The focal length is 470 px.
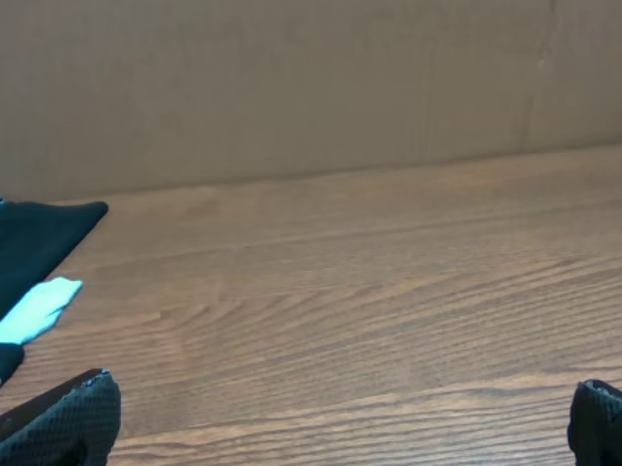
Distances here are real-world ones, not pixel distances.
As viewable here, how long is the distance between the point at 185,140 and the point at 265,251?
209mm

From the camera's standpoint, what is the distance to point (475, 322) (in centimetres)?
35.9

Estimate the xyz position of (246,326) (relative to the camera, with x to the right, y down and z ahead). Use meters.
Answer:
(-0.050, 0.074, 0.379)

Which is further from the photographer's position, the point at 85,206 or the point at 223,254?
the point at 85,206

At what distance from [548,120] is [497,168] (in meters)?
0.107

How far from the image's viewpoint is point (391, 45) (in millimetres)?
549

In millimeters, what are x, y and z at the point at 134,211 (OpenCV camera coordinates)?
(-207, -25, 576)

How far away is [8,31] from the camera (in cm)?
51.4

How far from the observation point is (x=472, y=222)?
492mm

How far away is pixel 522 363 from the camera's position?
31.8cm

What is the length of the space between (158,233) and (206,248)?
6.9 cm

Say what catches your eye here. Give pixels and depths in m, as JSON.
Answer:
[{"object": "pale blue tag", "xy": [31, 312], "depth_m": 0.410}]

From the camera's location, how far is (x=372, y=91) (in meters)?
0.578

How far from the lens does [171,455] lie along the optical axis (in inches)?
11.24

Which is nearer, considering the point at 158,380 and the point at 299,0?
the point at 158,380

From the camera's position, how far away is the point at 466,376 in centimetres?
31.4

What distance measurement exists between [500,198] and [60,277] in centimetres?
46.4
